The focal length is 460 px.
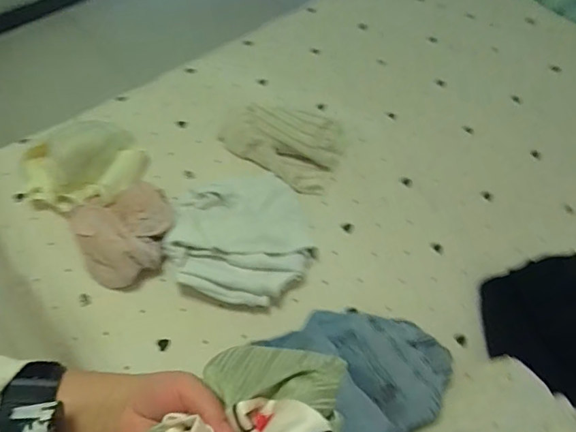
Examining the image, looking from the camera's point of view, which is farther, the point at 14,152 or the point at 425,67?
the point at 425,67

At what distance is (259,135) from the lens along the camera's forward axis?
100.1 centimetres

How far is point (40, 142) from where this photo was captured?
96.2 centimetres

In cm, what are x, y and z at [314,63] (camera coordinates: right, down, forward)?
(6.8, -38.7, 118.1)

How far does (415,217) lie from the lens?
965mm

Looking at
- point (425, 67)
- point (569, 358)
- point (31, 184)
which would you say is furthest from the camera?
point (425, 67)

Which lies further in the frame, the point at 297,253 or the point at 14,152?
the point at 14,152

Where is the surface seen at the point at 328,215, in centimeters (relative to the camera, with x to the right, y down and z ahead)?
(8.4, -0.1, 95.9)

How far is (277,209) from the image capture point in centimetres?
92.6

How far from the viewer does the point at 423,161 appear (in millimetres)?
1042

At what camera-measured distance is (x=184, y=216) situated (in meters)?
0.905

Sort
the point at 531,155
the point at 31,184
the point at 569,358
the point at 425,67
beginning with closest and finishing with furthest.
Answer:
1. the point at 569,358
2. the point at 31,184
3. the point at 531,155
4. the point at 425,67

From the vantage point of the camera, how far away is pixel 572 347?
824mm

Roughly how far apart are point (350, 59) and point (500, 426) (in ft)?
2.920

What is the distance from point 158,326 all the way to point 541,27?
1.329 m

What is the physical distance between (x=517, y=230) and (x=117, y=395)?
884 mm

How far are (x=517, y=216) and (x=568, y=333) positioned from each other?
10.63 inches

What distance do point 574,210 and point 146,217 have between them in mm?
896

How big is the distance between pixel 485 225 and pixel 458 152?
0.612 feet

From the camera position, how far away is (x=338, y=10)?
1321mm

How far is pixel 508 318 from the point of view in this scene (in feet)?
2.833

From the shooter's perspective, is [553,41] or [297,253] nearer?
[297,253]

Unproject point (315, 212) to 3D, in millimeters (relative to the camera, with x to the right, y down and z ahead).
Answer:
(57, -6, 959)
